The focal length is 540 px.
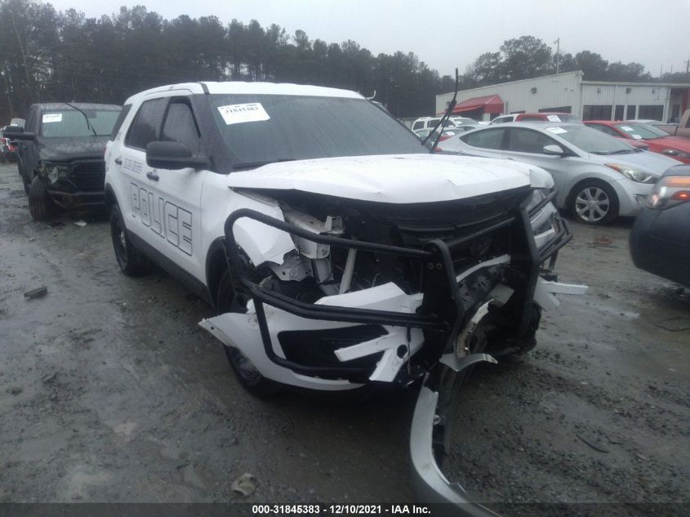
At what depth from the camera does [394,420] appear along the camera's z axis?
306 centimetres

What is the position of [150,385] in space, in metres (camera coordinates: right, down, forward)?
(-1.26, 0.82, 3.53)

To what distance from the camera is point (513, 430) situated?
292 centimetres

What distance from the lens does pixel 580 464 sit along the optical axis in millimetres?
2648

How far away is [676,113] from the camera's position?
1645 inches

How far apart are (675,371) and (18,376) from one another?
14.3ft

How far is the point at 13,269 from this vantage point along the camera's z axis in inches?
252

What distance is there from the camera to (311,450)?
2.81 metres

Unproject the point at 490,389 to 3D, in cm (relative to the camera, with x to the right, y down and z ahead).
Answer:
(90, 81, 337)

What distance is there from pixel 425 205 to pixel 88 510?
2008 millimetres

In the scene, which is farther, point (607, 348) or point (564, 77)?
point (564, 77)

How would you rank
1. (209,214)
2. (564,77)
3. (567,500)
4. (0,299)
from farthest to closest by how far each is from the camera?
(564,77) > (0,299) > (209,214) > (567,500)

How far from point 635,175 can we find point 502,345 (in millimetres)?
6132

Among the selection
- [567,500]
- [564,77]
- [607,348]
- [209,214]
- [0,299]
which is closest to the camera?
[567,500]

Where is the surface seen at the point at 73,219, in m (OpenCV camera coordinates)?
(-4.77, -0.69, 9.55)

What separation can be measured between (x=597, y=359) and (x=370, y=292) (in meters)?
2.23

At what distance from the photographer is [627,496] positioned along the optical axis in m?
2.43

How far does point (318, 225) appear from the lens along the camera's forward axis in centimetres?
258

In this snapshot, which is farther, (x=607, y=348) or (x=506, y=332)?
(x=607, y=348)

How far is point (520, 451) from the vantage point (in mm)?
2750

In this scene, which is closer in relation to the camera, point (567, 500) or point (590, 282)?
point (567, 500)

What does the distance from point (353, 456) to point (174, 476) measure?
88cm

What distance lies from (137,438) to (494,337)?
1.99 m
